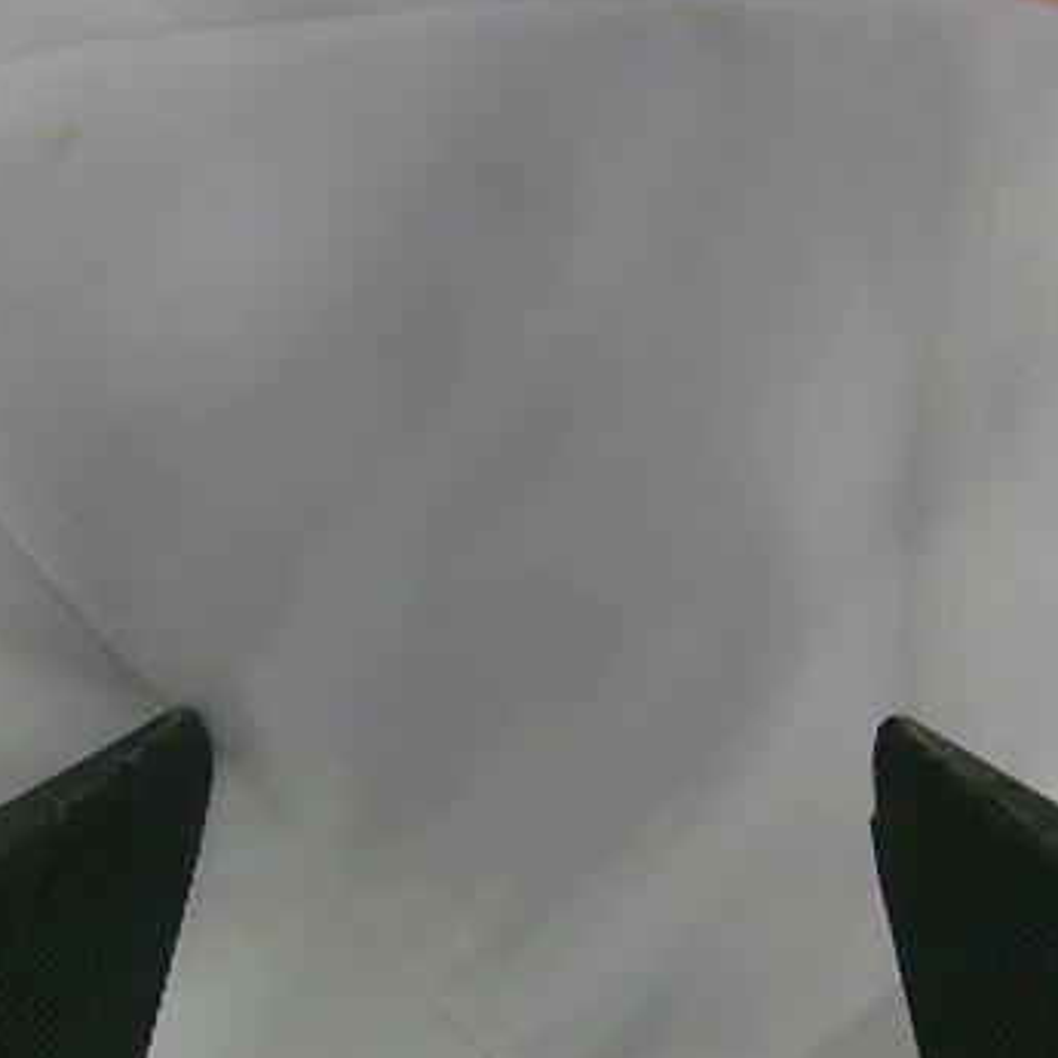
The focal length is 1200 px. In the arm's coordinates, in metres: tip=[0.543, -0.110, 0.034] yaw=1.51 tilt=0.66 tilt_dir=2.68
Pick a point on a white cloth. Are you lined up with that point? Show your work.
White cloth: at (495, 320)
Going straight down, the gripper lands at: (506, 713)
Gap right in the picture ≈ -0.002 m
Gap up in the picture ≈ 0.052 m
Picture right, in the arm's axes = (cos(yaw), sin(yaw)) = (cos(1.51), sin(1.51)) = (0.061, 0.998)
Picture up, in the arm's axes = (-sin(yaw), cos(yaw)) = (-0.998, 0.061)
Move = gap right * picture right + gap up * picture up = -0.002 * (0.061, 0.998) + 0.052 * (-0.998, 0.061) = (-0.052, 0.001) m
Target = tip + move = (0.543, -0.110) + (-0.052, 0.001) = (0.491, -0.109) m
Length of the move = sqrt((-0.052)^2 + 0.001^2) = 0.052 m
Lined up (within 0.02 m)? 0.052 >= 0.02, so no
